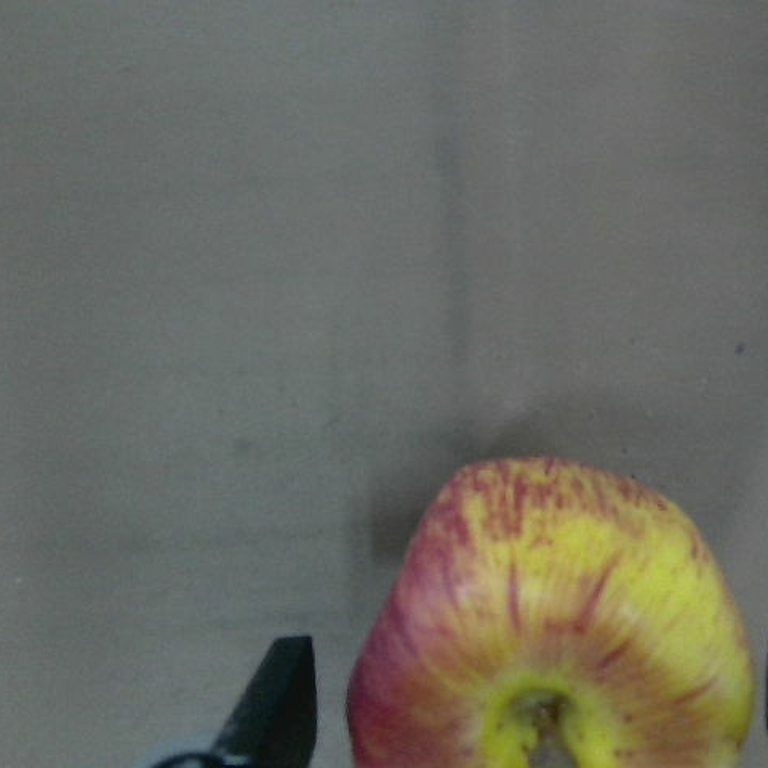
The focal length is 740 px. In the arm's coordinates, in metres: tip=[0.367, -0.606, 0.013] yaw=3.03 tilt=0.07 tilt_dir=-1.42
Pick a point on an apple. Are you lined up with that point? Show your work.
Apple: at (559, 628)
Going straight down, the gripper lands at: (536, 643)
Offset right in the image ≈ 0.000 m
Offset up in the image ≈ 0.026 m
Image right, in the arm's axes = (cos(yaw), sin(yaw)) = (cos(3.03), sin(3.03)) = (-0.994, 0.111)
Image up, in the arm's axes = (-sin(yaw), cos(yaw)) = (-0.111, -0.994)
Move = offset right × image right + offset up × image up = 0.000 × (-0.994, 0.111) + 0.026 × (-0.111, -0.994) = (-0.003, -0.026) m
Target = tip + move = (0.367, -0.606) + (-0.003, -0.026) = (0.364, -0.632) m
Length of the move = √((-0.003)² + (-0.026)²) = 0.026 m
Lined up (within 0.02 m)? 0.026 ≥ 0.02, so no
